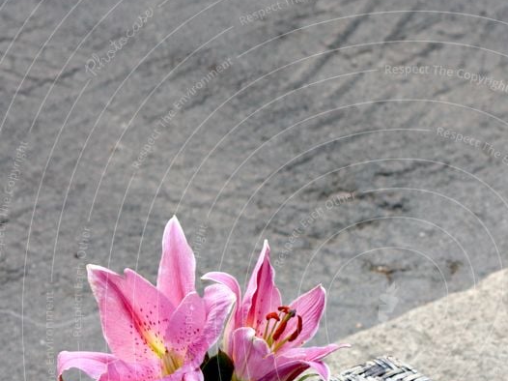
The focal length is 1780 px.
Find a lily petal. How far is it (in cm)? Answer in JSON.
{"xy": [129, 312], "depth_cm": 145.7}
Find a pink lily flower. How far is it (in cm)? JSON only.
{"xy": [155, 331], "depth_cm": 145.8}
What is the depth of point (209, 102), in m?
2.959
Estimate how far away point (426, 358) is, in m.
2.346
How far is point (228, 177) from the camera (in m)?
2.840
